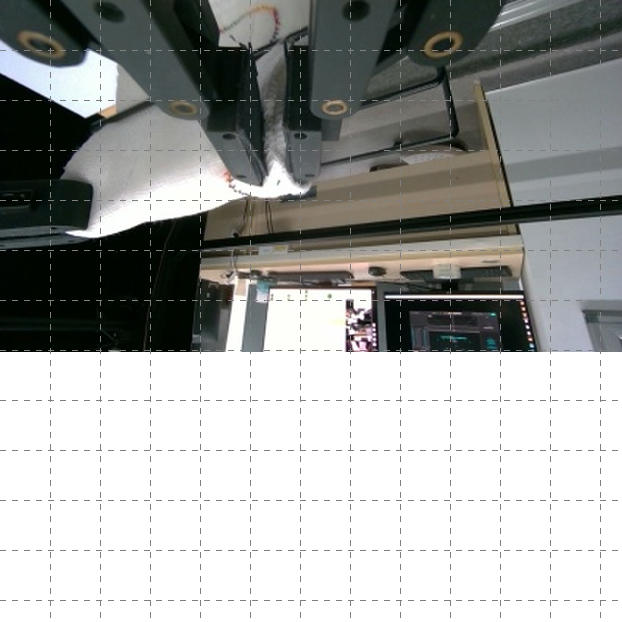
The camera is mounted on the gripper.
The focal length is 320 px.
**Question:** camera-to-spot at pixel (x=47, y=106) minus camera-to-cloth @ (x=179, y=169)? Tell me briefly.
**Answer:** Roughly 106.5 centimetres.

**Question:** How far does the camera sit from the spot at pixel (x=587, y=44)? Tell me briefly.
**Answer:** 116.5 centimetres or so.

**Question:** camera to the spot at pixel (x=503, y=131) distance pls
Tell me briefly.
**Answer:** Around 122.6 centimetres.

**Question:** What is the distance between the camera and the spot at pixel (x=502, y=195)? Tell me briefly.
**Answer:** Approximately 115.9 centimetres.

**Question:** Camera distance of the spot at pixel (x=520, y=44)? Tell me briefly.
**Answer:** 118.5 centimetres, roughly.

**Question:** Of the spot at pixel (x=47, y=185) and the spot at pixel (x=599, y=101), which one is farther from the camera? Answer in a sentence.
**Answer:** The spot at pixel (x=599, y=101) is the more distant one.

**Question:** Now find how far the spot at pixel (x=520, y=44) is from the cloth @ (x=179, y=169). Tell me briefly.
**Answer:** Roughly 143.6 centimetres in a straight line.

